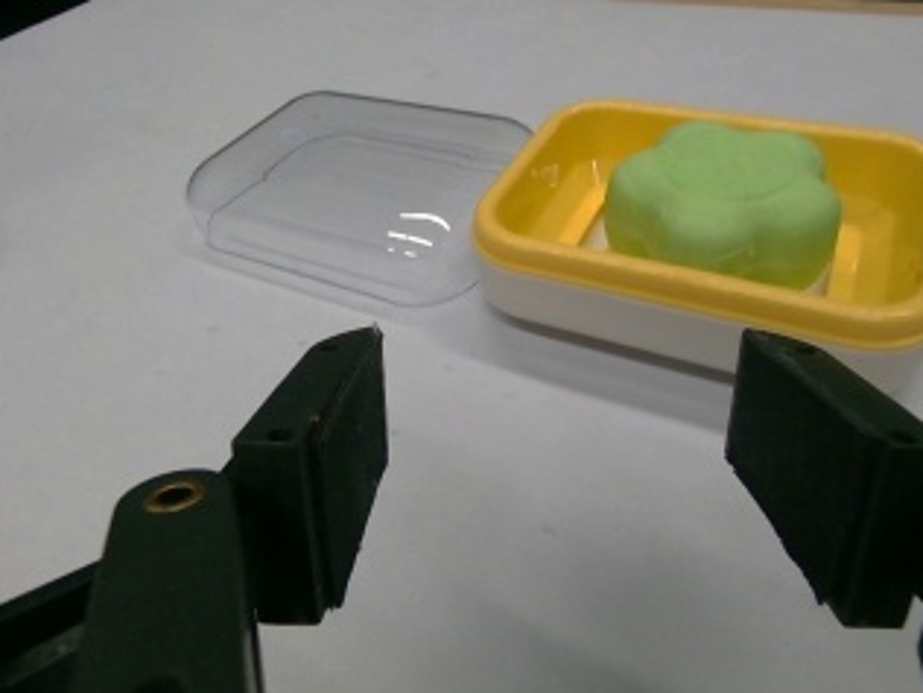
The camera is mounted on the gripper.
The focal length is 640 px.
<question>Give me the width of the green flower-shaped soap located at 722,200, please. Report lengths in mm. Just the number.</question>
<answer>62</answer>
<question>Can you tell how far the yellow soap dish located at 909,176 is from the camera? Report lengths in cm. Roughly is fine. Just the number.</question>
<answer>20</answer>
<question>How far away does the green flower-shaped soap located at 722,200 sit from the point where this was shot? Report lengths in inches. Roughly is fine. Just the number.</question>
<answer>7</answer>
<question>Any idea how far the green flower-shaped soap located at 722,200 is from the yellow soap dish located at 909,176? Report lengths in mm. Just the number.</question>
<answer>74</answer>
